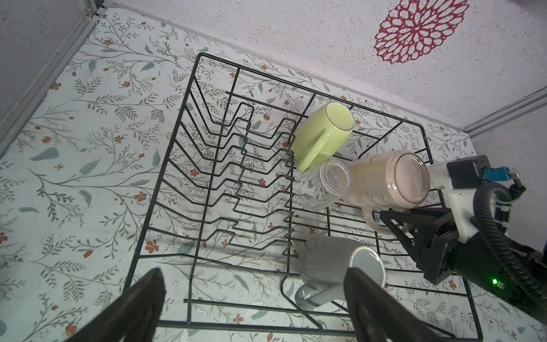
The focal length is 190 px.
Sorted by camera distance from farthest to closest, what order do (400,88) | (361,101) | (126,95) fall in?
1. (400,88)
2. (361,101)
3. (126,95)

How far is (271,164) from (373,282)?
12.51 inches

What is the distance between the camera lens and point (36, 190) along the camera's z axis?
248 millimetres

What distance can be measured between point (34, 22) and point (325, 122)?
56.0 centimetres

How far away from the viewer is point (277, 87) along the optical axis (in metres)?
0.475

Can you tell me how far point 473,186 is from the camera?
0.743 feet

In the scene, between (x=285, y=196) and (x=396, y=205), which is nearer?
(x=396, y=205)

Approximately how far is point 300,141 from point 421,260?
0.238 meters

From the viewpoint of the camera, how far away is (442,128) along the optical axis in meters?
0.639

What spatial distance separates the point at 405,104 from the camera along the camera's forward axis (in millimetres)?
637

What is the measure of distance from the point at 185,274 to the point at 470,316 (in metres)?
0.560

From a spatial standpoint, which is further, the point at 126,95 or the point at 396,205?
the point at 126,95

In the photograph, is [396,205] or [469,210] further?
[396,205]

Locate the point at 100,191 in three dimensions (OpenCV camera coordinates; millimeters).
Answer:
(-262, 30, 273)

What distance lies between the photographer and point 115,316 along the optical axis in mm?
62

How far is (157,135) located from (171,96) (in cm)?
8.8

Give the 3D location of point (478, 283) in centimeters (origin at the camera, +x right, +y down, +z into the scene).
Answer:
(22.6, 11.6, 23.2)

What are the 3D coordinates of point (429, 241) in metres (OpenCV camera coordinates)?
(0.198, 0.084, 0.261)

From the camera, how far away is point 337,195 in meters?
0.305

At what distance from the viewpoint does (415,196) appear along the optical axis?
0.285m

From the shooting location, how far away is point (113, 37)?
0.376 meters

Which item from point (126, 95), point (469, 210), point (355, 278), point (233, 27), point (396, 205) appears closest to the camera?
point (355, 278)
